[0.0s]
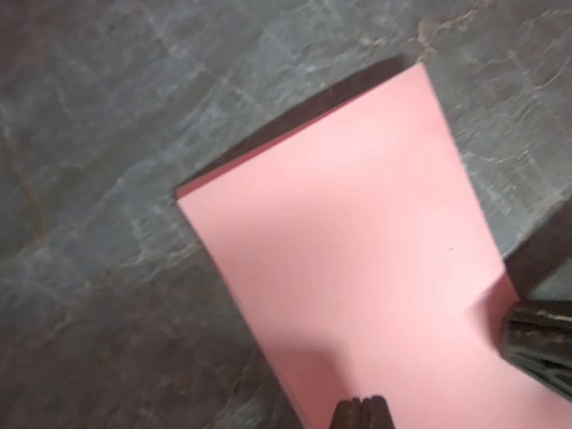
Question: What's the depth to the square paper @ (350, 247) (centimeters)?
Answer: around 10.4 centimeters

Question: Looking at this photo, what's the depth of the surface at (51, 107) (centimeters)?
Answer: around 9.9 centimeters

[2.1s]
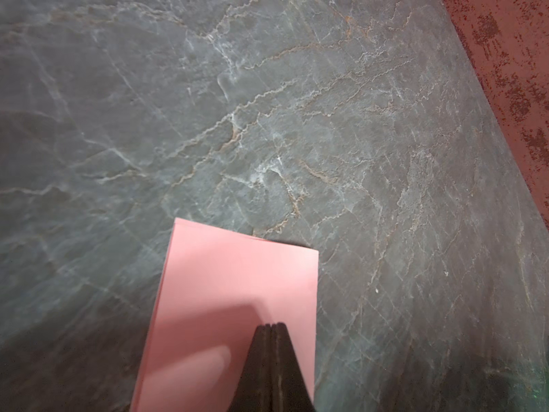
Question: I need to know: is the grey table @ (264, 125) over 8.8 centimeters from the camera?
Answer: yep

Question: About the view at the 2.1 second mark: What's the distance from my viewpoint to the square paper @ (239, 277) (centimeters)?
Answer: around 10.0 centimeters

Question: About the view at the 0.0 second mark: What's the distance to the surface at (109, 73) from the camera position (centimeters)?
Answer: around 10.0 centimeters

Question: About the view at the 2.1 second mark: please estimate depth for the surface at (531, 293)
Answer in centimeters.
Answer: around 29.6 centimeters

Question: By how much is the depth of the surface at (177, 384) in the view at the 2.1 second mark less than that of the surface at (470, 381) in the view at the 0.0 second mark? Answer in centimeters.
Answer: 2.6 centimeters

